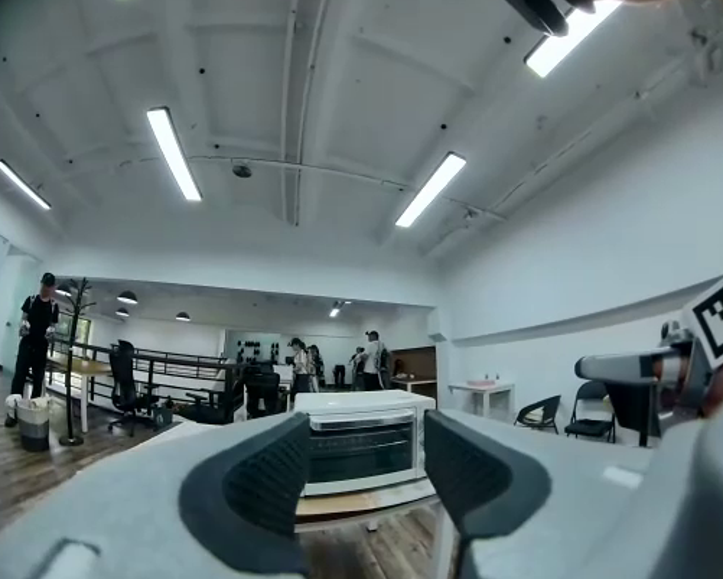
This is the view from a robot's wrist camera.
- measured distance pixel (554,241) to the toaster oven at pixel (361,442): 2.93 metres
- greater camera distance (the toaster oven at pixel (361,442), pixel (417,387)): pixel (417,387)
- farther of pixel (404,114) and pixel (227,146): pixel (227,146)
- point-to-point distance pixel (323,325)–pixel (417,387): 2.46 metres
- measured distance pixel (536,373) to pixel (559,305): 0.90 metres
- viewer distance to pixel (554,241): 2.04 metres
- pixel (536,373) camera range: 2.14 metres
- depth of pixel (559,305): 1.94 metres
